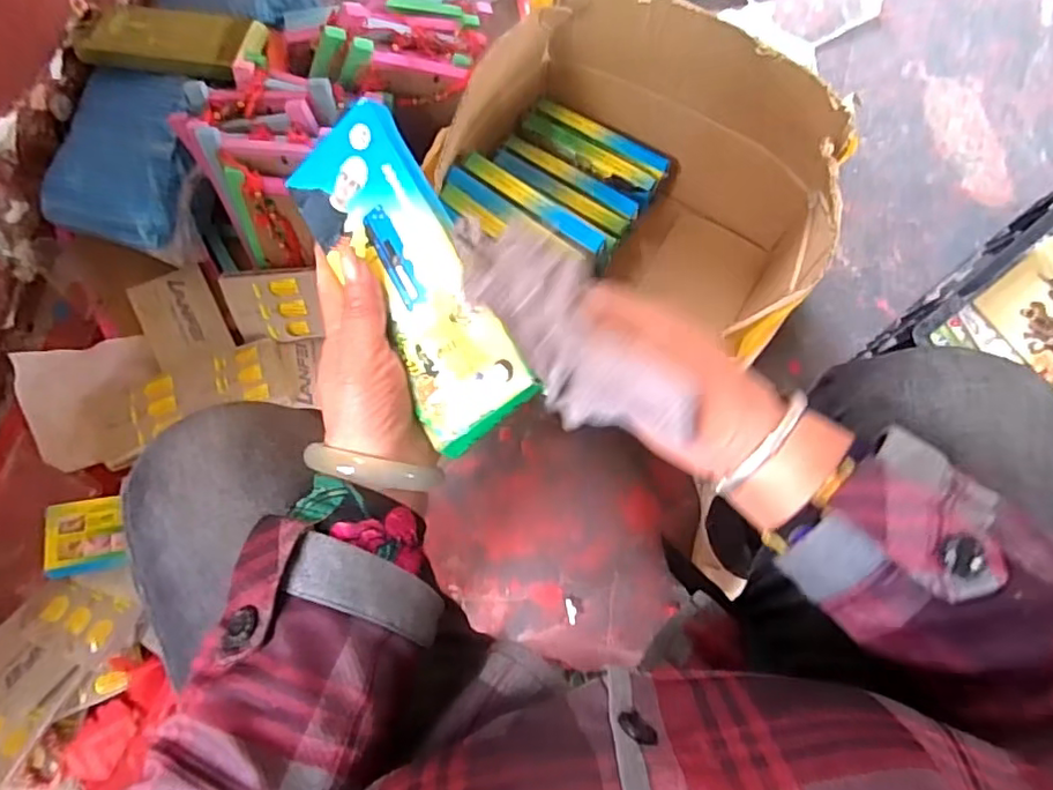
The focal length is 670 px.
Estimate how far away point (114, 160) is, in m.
0.73
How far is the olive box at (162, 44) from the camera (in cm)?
76.7
